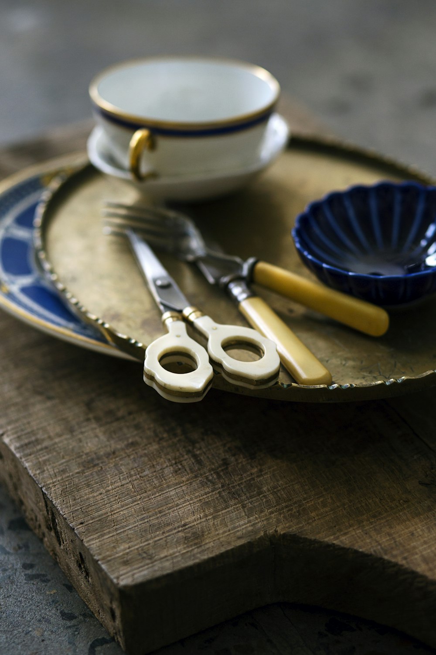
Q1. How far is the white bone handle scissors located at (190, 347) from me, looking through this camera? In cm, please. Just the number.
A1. 51.8

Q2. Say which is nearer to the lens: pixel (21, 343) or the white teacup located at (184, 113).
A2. pixel (21, 343)

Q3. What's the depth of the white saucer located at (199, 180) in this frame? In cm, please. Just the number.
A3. 64.0

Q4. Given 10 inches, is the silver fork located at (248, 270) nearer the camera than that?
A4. no

